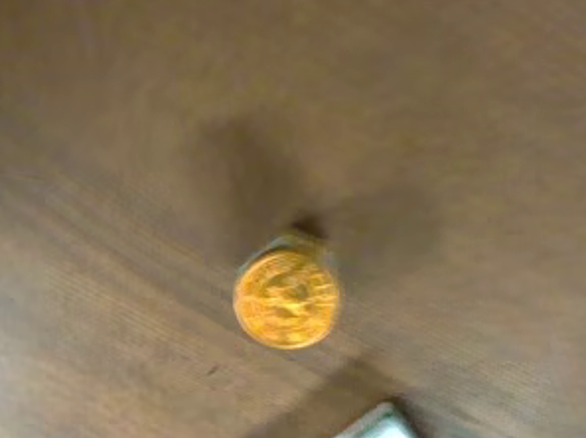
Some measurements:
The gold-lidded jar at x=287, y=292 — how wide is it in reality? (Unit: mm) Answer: approximately 41 millimeters
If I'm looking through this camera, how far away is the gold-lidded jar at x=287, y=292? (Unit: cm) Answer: approximately 24.6 centimeters
